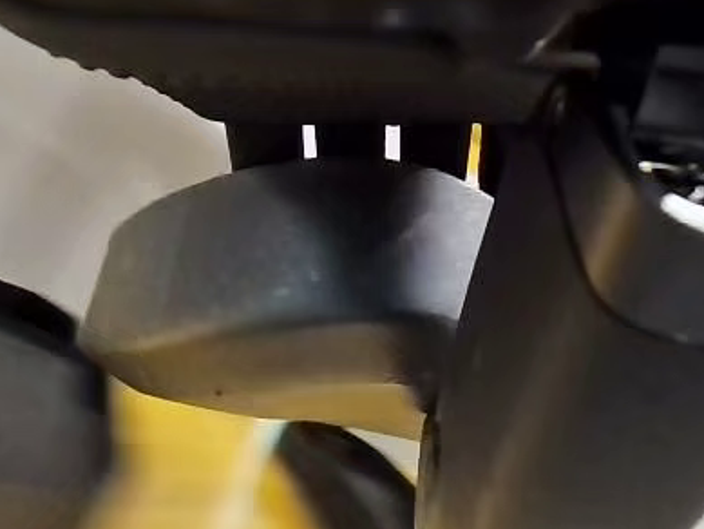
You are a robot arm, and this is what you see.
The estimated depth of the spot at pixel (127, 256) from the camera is 5 in.
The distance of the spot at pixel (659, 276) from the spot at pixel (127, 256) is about 4 in.
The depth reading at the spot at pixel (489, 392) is 3 in.
